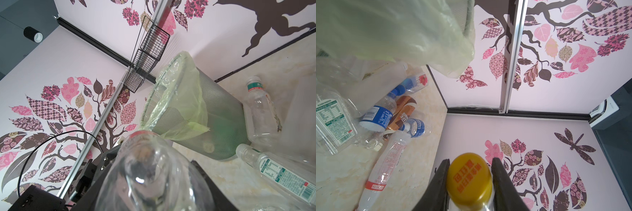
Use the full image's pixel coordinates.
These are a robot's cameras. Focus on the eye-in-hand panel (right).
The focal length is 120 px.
Prompt: Tell me the distance from the camera to the yellow-capped bottle seen at (469, 179). Report lengths in cm.
Response: 7 cm.

